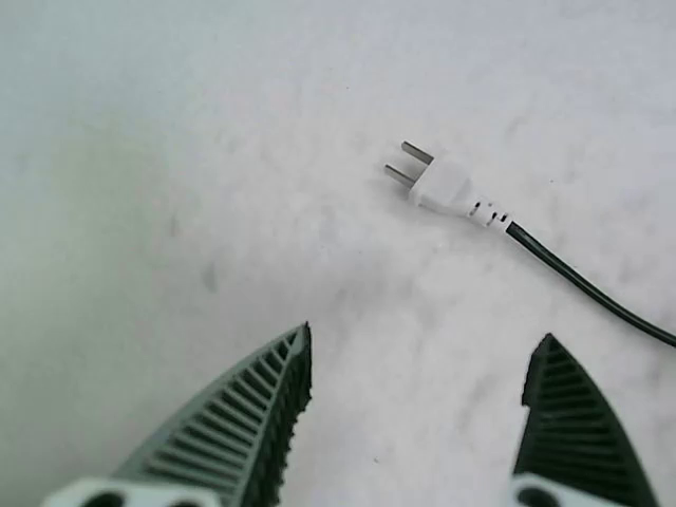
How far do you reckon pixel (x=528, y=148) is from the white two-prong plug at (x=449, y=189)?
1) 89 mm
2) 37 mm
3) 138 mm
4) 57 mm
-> 2) 37 mm
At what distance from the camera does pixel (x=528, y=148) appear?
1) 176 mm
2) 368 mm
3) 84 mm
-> 1) 176 mm
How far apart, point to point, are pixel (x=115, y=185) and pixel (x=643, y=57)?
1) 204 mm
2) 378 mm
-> 1) 204 mm
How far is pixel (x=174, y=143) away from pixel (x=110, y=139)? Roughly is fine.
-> 25 mm
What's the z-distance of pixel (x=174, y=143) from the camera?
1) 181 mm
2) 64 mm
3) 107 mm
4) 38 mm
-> 1) 181 mm
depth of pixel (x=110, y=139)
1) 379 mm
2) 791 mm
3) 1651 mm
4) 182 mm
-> 4) 182 mm
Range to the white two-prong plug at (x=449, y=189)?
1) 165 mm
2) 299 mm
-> 1) 165 mm
